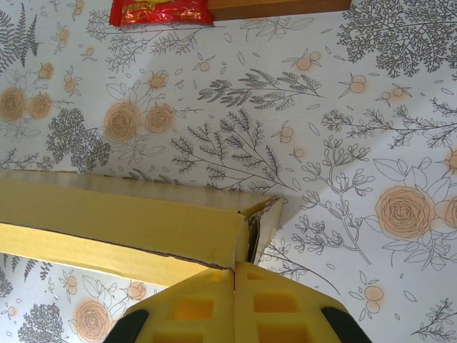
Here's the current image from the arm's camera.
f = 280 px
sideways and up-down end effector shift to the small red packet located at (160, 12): 65 mm left, 97 mm up.
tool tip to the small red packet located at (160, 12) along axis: 229 mm.
